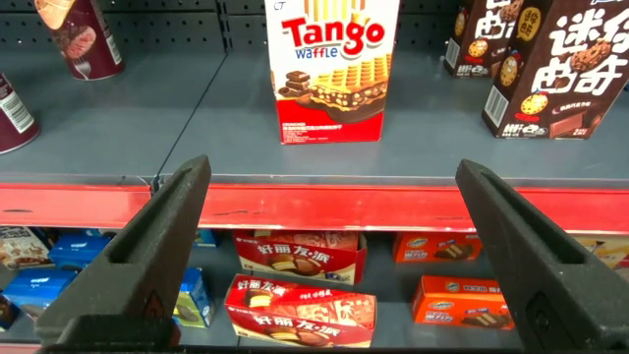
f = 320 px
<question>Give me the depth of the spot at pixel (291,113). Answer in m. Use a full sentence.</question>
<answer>In this image, the depth of the spot at pixel (291,113) is roughly 0.314 m.</answer>
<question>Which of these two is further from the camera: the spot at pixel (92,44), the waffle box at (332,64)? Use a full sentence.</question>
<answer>In this photo, of the spot at pixel (92,44) and the waffle box at (332,64), the more distant one is the spot at pixel (92,44).</answer>
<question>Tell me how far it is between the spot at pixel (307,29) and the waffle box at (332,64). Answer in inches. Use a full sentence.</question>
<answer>A string stretched from the spot at pixel (307,29) to the waffle box at (332,64) would measure 1.5 in.</answer>
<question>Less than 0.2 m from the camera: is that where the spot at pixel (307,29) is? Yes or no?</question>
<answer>no</answer>
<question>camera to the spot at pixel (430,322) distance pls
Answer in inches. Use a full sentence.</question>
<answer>The spot at pixel (430,322) lies at roughly 23.5 in from the camera.</answer>
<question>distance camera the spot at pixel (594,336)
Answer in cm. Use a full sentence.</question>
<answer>The distance between the lens and the spot at pixel (594,336) is 6.3 cm.</answer>
